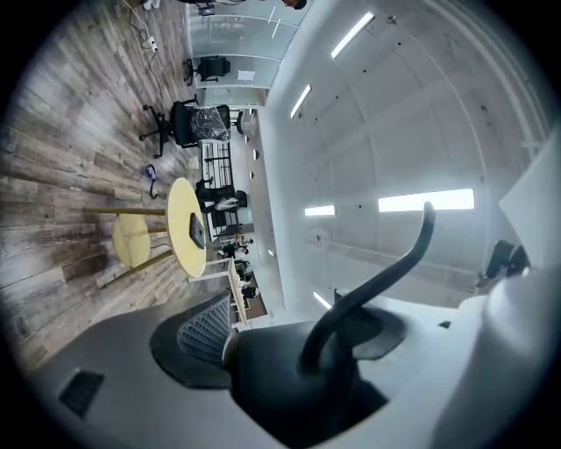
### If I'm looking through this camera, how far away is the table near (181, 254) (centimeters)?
56 centimeters

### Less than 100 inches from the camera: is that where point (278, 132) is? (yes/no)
no

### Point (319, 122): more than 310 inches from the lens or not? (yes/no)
no

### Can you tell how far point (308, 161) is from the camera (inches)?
193 inches

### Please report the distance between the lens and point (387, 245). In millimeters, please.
2438 millimeters

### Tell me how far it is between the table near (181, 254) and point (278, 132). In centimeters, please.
599 centimeters

